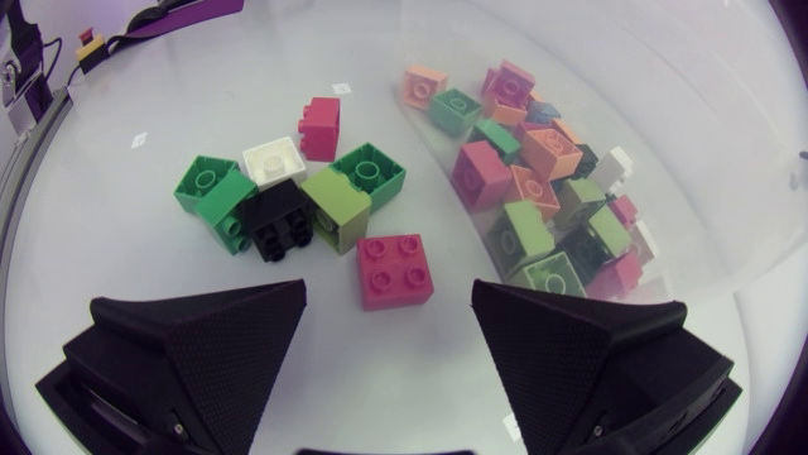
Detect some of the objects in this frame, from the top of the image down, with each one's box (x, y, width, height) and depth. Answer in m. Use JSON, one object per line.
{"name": "orange toy brick", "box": [400, 64, 48, 46], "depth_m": 0.187}
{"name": "green toy brick", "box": [428, 88, 54, 48], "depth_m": 0.157}
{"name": "red toy brick", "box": [298, 97, 42, 65], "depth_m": 0.163}
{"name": "green toy brick", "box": [468, 119, 53, 47], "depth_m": 0.122}
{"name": "orange toy brick", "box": [520, 129, 62, 53], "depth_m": 0.095}
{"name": "white toy brick", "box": [242, 136, 65, 55], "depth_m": 0.151}
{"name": "pink toy brick", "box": [451, 140, 62, 71], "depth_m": 0.152}
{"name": "green toy brick", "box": [330, 143, 75, 71], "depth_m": 0.166}
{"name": "white toy brick", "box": [588, 147, 45, 46], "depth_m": 0.067}
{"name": "green toy brick", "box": [174, 155, 65, 59], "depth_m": 0.142}
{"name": "orange toy brick", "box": [504, 166, 57, 56], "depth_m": 0.113}
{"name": "green toy brick", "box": [300, 167, 71, 88], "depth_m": 0.130}
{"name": "green toy brick", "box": [194, 171, 64, 84], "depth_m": 0.120}
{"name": "light green toy brick", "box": [553, 178, 53, 52], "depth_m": 0.086}
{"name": "pink toy brick", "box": [609, 195, 29, 35], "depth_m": 0.067}
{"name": "green toy brick", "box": [485, 200, 69, 79], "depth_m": 0.127}
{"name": "pink toy brick", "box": [357, 234, 77, 77], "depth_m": 0.129}

